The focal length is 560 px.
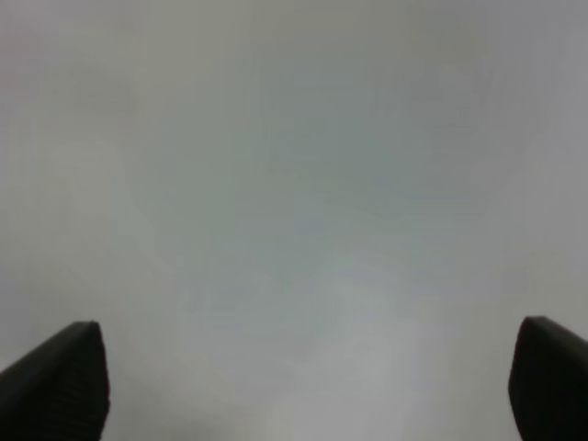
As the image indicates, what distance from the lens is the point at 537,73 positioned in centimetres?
21.4

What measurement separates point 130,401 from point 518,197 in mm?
186

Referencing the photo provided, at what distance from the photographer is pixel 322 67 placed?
0.20 m

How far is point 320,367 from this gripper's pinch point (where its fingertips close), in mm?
132

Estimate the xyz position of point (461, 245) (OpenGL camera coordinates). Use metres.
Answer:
(0.069, -0.009, -0.236)

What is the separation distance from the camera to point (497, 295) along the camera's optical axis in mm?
248

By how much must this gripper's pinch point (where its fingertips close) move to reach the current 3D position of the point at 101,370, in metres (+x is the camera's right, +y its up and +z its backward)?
(-0.046, -0.001, 0.003)

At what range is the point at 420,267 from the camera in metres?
0.24

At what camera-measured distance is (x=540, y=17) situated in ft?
0.68

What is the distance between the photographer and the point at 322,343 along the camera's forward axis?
0.806 feet

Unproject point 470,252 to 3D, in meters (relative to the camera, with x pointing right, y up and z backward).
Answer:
(0.073, -0.012, -0.238)

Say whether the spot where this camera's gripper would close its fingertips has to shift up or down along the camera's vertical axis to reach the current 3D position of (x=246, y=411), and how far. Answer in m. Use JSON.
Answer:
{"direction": "down", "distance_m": 0.055}

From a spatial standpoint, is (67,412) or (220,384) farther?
(220,384)

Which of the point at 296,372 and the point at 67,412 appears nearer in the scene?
the point at 67,412

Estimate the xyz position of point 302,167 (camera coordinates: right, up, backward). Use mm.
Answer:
(1, 22, -215)

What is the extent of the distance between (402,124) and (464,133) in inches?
1.00

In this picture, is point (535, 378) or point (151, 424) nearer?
point (535, 378)

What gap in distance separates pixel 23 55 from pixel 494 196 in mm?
183

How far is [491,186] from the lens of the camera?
0.751ft

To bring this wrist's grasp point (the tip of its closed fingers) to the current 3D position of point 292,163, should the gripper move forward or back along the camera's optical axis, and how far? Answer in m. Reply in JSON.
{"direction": "forward", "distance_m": 0.090}

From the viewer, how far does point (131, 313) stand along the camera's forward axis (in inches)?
8.94

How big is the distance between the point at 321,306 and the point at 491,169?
9.0 centimetres

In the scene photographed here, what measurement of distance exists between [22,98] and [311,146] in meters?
0.10

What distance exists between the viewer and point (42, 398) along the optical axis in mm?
95

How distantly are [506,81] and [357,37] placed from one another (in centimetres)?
6.1
